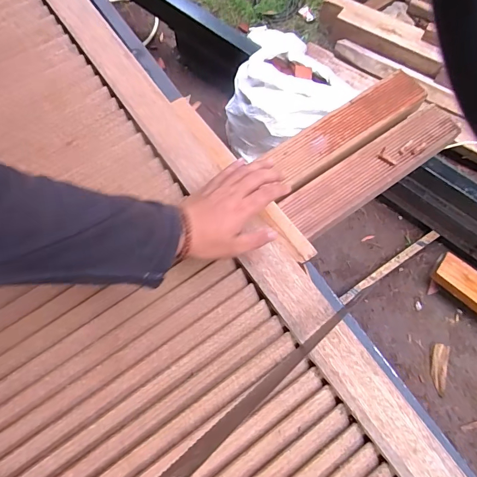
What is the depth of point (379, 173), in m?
0.587
